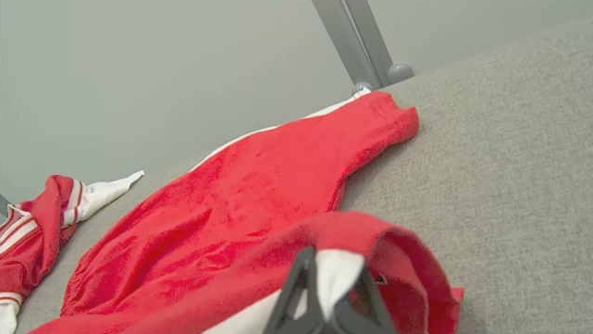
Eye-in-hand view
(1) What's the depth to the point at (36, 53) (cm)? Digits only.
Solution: 89.2
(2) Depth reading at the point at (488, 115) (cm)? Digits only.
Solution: 31.1
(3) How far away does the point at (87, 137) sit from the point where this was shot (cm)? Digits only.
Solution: 100.4
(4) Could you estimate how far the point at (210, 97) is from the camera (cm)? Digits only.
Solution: 86.6
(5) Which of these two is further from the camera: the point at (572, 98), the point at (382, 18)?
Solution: point at (382, 18)
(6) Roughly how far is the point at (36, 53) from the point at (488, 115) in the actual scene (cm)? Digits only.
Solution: 86.5
